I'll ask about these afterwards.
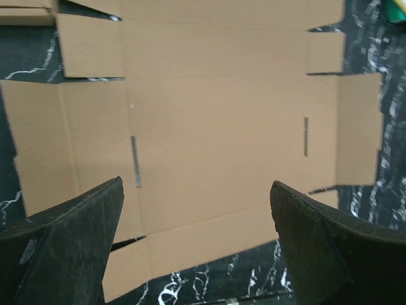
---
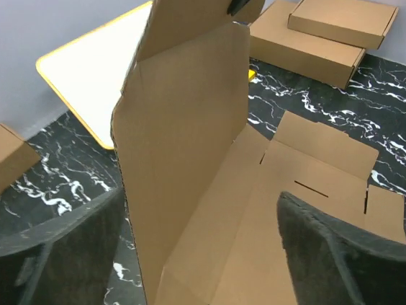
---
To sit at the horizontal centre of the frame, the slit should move left.
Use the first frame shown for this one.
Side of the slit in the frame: left.
